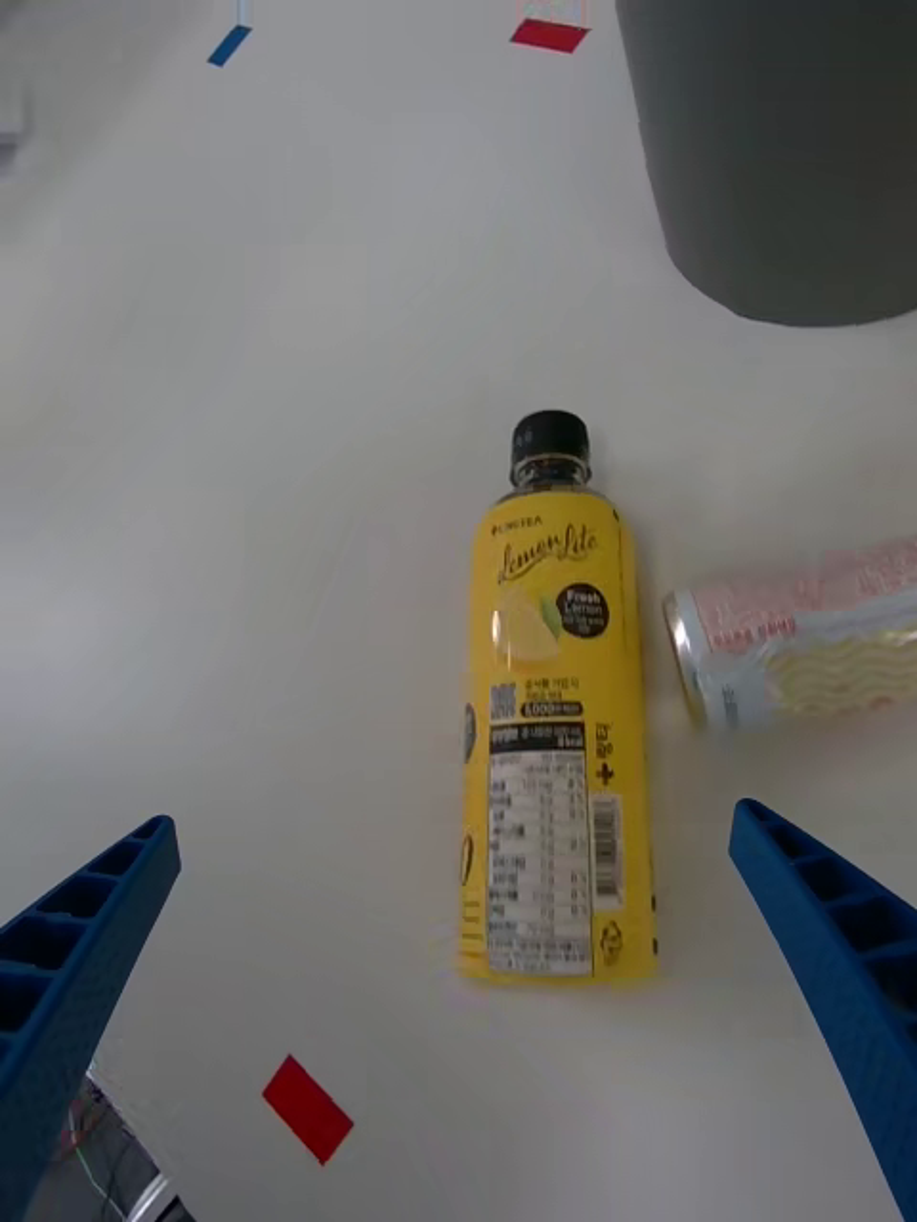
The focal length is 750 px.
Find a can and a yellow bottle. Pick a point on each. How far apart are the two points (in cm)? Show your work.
Can: pixel (835, 634), depth ≈ 22.8 cm
Yellow bottle: pixel (554, 846), depth ≈ 22.4 cm
Difference across the image ≈ 10.7 cm
Depth difference = 22.8 - 22.4 = 0.4 cm
Distance = √(difference across the image² + depth difference²) = √(10.7² + 0.4²) = 10.7 cm
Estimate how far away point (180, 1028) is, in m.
0.304
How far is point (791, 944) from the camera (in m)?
0.118
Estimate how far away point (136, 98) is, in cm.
54.2
